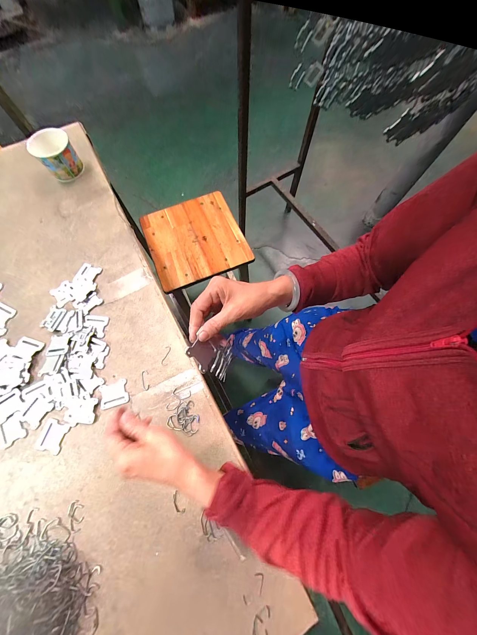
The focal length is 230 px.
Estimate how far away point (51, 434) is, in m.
0.41
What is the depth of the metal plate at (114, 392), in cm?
43.5
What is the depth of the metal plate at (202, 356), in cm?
30.1
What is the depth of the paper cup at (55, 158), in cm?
56.7
